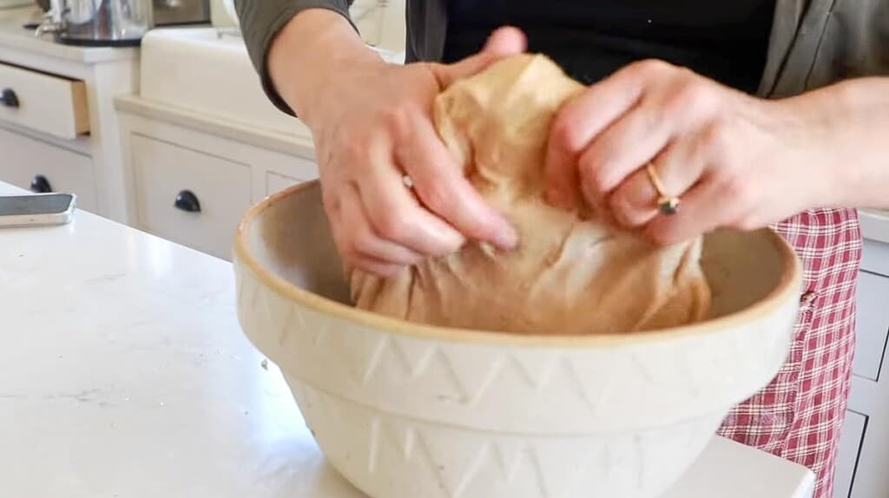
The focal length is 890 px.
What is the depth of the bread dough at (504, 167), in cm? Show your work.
Endpoints: (349, 280), (707, 280)
True size ≈ 16.5 cm
Size in pixels = 707 - 349 = 358 px
Distance from the camera = focal length * true size / size in pixels = 890 * 16.5 / 358 = 41.0 cm
